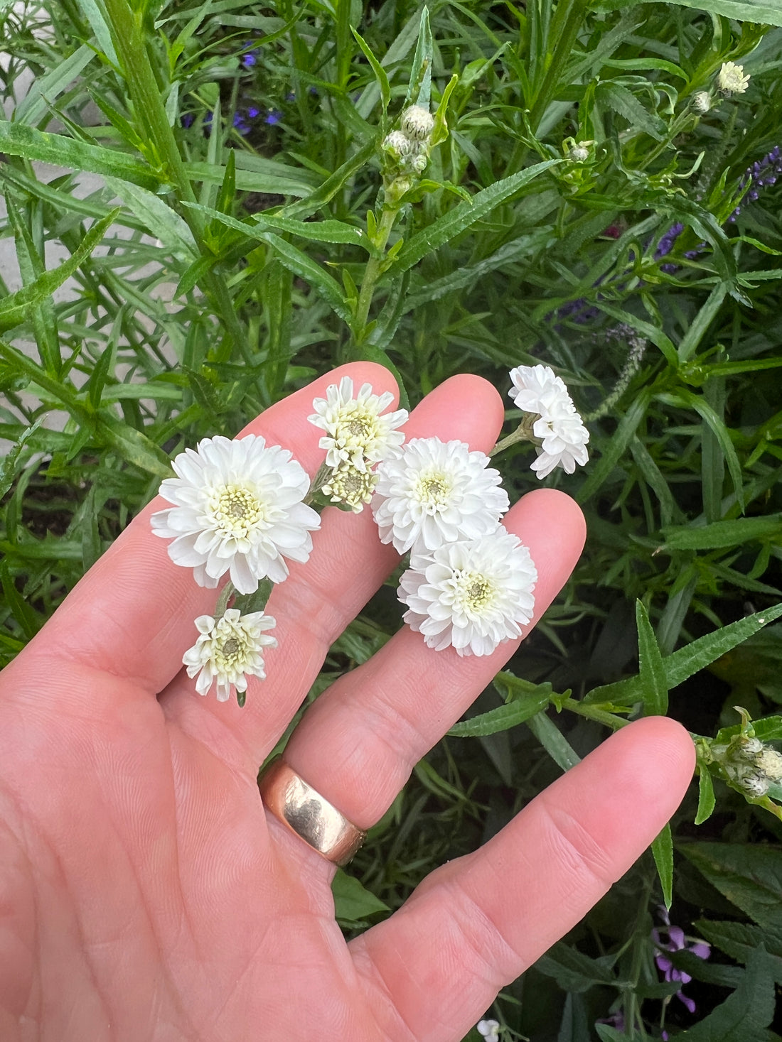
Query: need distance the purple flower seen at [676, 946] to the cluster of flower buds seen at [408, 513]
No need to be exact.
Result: 151 mm.
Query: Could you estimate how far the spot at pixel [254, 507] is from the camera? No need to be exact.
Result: 197 mm.
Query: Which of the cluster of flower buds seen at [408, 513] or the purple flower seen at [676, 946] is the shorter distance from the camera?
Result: The cluster of flower buds.
